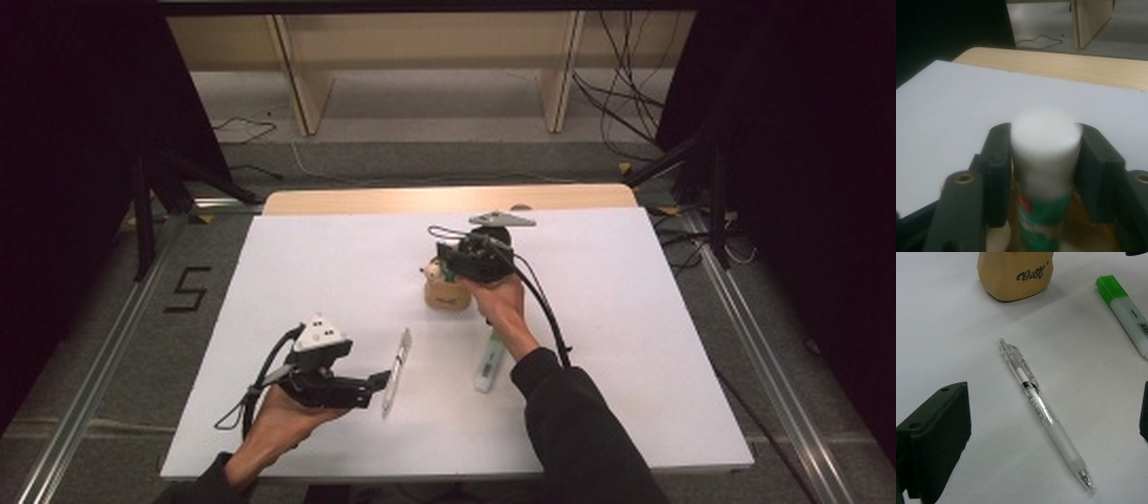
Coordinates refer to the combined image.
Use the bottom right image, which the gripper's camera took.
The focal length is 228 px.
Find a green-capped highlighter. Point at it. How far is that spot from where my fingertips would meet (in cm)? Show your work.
Where the fingertips would meet: pixel (1058, 391), depth ≈ 11.2 cm
Green-capped highlighter: pixel (1131, 317), depth ≈ 23.9 cm
Ahead = object depth - fingertip depth = 23.9 - 11.2 = 12.7 cm
Right of the fingertips ≈ 9.0 cm
Down from the fingertips ≈ -7.0 cm
Total distance = √(ahead² + right² + down²) = √(12.7² + 9.0² + (-7.0)²) = 17.1 cm
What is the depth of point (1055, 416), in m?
0.180
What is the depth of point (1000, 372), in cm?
20.4
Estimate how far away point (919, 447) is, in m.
0.063
